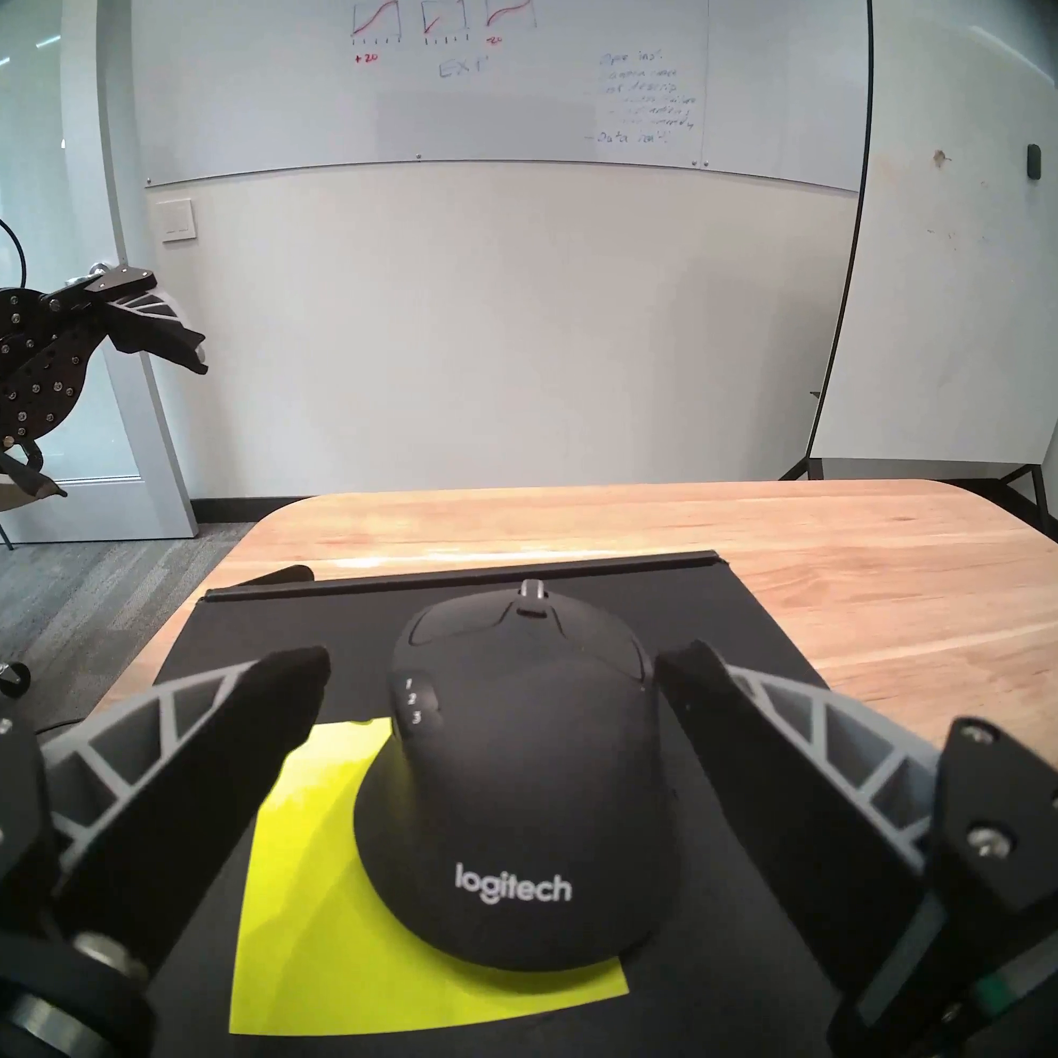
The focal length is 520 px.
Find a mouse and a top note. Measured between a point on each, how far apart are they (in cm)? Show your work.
Mouse: at (525, 776), depth ≈ 8.8 cm
Top note: at (331, 923), depth ≈ 9.6 cm
Difference across the image ≈ 5.6 cm
Depth difference = 9.6 − 8.8 = 0.8 cm
Total distance = √(difference across the image² + depth difference²) = √(5.6² + 0.8²) = 5.7 cm
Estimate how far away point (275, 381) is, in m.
1.775
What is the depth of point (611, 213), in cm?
155.4
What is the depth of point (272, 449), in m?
1.897
